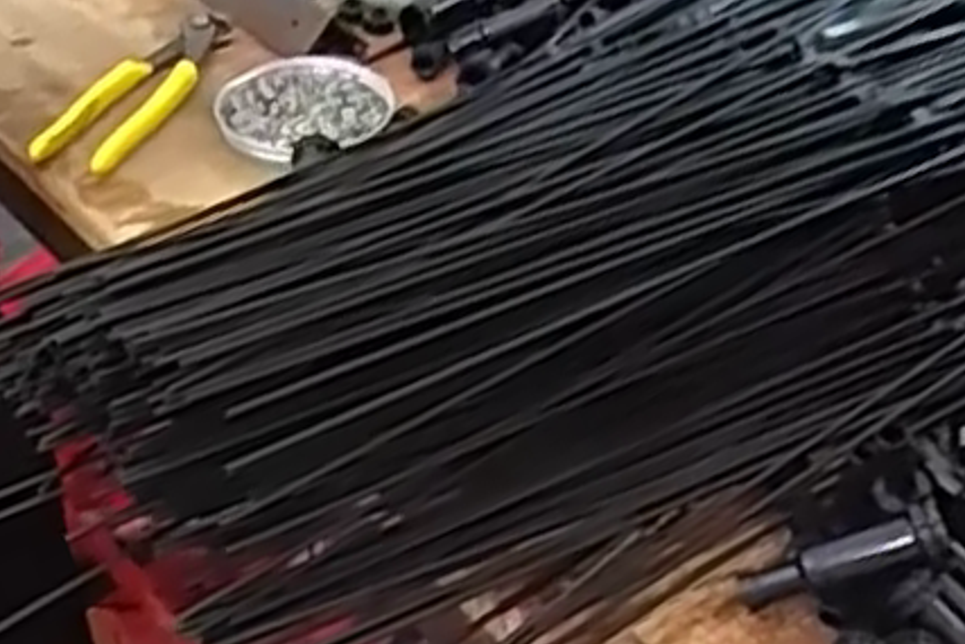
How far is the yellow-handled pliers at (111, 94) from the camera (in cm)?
76.3
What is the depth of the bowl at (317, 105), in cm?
73.2
